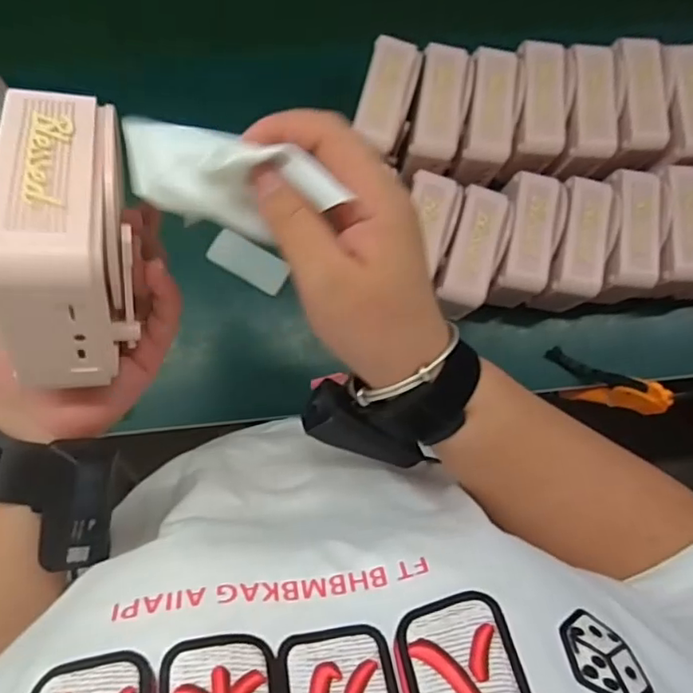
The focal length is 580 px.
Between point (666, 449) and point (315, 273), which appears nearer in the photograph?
point (315, 273)

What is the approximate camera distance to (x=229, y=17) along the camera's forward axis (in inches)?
38.61

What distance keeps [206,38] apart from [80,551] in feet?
3.108

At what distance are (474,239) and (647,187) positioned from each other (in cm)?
19.1

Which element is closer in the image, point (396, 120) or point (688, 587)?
point (688, 587)

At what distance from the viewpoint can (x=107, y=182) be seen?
257mm

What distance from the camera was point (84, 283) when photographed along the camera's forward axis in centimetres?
23.6

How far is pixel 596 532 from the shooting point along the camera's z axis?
0.977 feet

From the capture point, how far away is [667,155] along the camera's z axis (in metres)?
0.641

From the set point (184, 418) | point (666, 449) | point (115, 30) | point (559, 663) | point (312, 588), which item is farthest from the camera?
point (666, 449)

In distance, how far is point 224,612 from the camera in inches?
8.35

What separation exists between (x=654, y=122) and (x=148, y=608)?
671mm

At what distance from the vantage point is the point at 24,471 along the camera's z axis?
28.8 cm

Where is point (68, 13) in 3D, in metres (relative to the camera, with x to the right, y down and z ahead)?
(-0.432, -0.518, 0.903)

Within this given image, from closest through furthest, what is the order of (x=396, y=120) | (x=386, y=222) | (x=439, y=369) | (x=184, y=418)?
(x=386, y=222), (x=439, y=369), (x=396, y=120), (x=184, y=418)

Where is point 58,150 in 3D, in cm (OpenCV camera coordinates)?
(-13.0, -8.8, 26.0)

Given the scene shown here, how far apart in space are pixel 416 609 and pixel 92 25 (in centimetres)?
103.1

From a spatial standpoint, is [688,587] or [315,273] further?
[688,587]

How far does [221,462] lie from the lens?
0.371m

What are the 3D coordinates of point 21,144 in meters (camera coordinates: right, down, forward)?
(-0.143, -0.089, 0.254)

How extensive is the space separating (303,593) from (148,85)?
1000 millimetres

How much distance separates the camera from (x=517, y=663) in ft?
0.644
